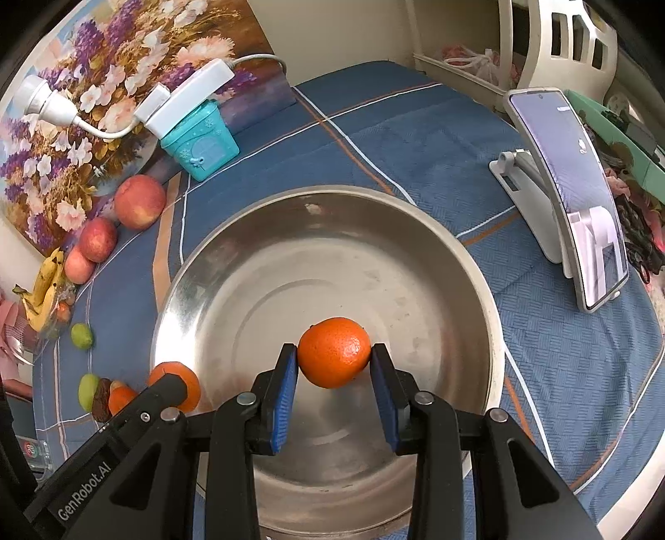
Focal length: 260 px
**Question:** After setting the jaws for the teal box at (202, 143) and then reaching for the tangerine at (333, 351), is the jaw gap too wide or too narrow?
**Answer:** Too wide.

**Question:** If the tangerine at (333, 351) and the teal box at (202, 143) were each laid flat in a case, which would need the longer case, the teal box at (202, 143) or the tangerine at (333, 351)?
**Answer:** The teal box.

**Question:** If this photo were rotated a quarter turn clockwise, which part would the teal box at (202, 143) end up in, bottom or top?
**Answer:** Top.

